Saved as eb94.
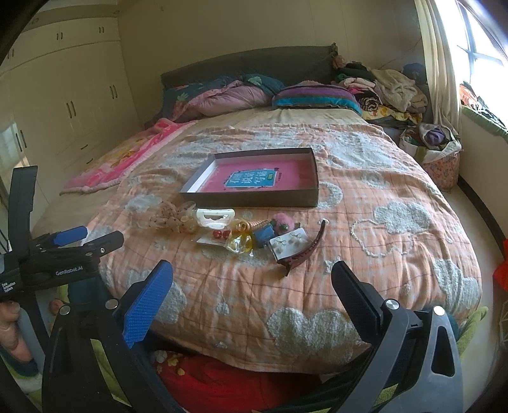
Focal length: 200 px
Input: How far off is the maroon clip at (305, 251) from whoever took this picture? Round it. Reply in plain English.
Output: About 0.3 meters from the camera.
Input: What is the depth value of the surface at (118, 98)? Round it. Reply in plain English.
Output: Maybe 2.0 meters.
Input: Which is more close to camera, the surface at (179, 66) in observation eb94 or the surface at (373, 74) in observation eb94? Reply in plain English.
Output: The surface at (373, 74) in observation eb94 is the nearer one.
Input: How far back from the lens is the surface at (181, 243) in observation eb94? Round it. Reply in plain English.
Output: 0.4 meters, roughly.
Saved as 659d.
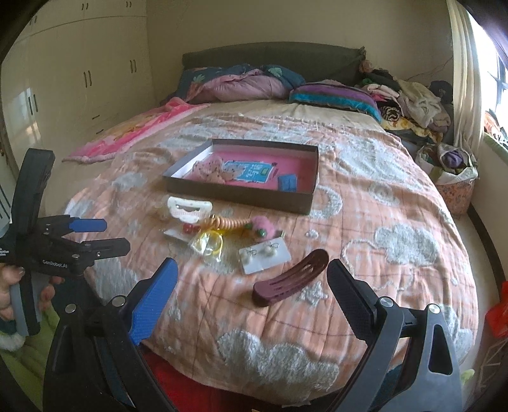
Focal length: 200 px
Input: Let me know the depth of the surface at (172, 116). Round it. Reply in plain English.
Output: 1.0 meters.
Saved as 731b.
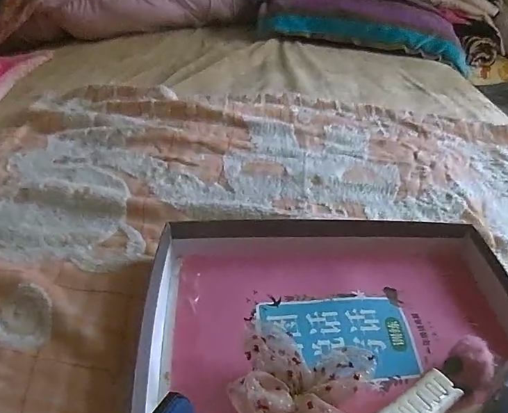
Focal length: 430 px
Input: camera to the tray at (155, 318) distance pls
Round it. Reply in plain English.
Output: Estimated at 0.3 meters.
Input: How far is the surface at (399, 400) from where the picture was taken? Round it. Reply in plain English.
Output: Close to 0.2 meters.
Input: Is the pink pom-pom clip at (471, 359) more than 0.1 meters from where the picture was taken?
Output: yep
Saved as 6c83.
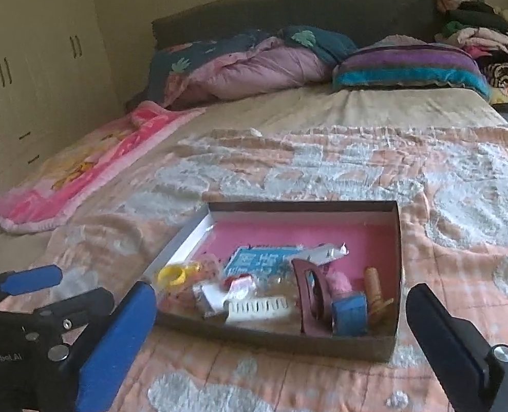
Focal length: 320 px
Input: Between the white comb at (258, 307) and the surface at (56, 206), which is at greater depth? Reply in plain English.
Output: The surface at (56, 206) is more distant.
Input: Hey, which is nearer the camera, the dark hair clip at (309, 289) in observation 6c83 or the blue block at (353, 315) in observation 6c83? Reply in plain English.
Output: Should be the blue block.
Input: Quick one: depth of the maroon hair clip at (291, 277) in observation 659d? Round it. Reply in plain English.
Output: 0.2 meters from the camera.
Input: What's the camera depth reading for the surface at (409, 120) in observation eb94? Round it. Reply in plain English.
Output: The depth is 1.2 meters.
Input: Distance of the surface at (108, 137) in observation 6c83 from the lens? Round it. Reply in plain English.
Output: It's about 1.4 meters away.
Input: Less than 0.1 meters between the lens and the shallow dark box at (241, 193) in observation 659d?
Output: nope
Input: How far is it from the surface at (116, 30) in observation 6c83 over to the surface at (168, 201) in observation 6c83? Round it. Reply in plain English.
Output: Close to 2.7 meters.
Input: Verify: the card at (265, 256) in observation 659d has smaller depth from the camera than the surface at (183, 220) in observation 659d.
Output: yep
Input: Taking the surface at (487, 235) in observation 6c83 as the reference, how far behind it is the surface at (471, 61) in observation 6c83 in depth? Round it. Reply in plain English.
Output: 0.6 meters, approximately.
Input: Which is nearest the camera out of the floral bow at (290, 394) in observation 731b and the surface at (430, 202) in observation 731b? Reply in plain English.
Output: Should be the floral bow at (290, 394) in observation 731b.
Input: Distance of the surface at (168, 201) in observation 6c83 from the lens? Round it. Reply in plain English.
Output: About 0.6 meters from the camera.
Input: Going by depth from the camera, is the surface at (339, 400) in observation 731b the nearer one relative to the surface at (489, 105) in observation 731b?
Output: yep
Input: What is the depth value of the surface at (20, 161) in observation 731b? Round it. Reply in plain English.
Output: The camera is 0.5 meters from the surface at (20, 161) in observation 731b.
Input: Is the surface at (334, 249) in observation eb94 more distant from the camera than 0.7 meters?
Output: nope
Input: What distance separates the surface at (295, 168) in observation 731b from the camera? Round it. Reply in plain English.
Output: About 0.5 meters.
